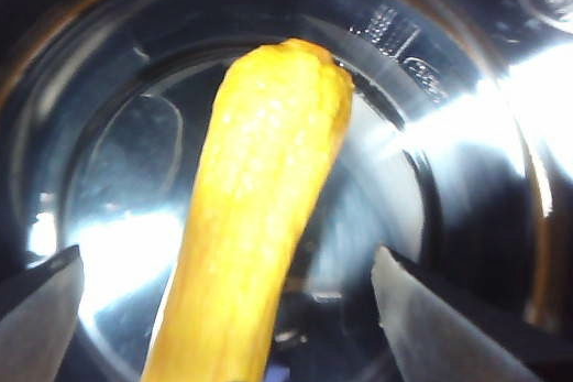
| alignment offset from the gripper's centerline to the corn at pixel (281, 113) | Right: 1.3 cm and up: 3.8 cm |
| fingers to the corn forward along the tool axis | 0.8 cm |
